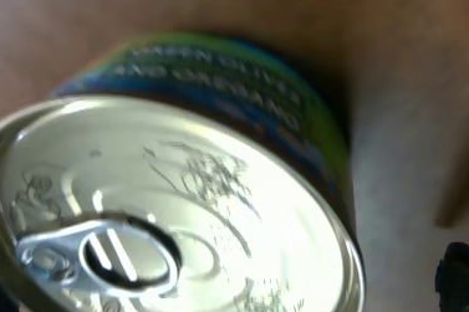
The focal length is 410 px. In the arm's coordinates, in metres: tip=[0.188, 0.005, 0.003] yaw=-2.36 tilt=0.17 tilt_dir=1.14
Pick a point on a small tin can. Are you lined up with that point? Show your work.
Small tin can: at (167, 236)
Spot straight below the gripper: (239, 267)
Error right in the picture ≈ -0.010 m
Error up in the picture ≈ 0.024 m
Picture right, in the arm's axes = (cos(yaw), sin(yaw)) = (cos(-2.36), sin(-2.36)) = (-0.710, -0.704)
Picture up, in the arm's axes = (-sin(yaw), cos(yaw)) = (0.704, -0.710)
Move = error right × picture right + error up × picture up = -0.010 × (-0.710, -0.704) + 0.024 × (0.704, -0.710) = (0.024, -0.010) m
Target = tip + move = (0.188, 0.005) + (0.024, -0.010) = (0.212, -0.005) m
Length of the move = √(0.024² + (-0.010)²) = 0.026 m
Lined up (within 0.02 m)? 0.026 ≥ 0.02, so no
